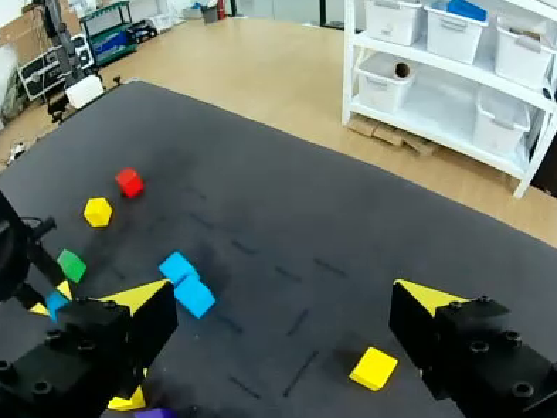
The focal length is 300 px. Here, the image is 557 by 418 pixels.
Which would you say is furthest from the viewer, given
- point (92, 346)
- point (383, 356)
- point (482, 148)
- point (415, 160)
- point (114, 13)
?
point (114, 13)

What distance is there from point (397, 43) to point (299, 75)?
1009 mm

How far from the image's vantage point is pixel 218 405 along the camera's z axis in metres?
0.240

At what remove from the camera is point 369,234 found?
1.157 ft

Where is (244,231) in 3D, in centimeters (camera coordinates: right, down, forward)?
(-4.3, 2.9, 37.6)

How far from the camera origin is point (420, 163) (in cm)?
136.2

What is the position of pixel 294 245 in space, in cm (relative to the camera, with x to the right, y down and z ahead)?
(1.8, 4.4, 35.5)

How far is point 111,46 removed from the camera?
264.1 cm

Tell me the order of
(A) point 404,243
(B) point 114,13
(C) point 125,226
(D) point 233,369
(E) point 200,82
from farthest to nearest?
(B) point 114,13 > (E) point 200,82 > (C) point 125,226 > (A) point 404,243 > (D) point 233,369

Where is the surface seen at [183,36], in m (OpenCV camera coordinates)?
(-1.179, -2.045, 3.049)

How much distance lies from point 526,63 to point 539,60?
6.3 centimetres

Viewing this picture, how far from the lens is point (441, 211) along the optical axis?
1.177 ft

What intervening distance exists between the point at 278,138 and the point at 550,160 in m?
1.424

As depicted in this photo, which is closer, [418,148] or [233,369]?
[233,369]

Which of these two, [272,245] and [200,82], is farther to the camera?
[200,82]

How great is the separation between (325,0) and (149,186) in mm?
3054

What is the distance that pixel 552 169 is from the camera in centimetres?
102.3

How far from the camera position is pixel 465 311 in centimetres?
6.9

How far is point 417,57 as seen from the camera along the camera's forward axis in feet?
3.596

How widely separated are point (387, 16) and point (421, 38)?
8.27 inches

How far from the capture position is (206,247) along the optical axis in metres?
0.366

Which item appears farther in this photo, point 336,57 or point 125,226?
point 336,57

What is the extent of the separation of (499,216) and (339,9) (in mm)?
2602
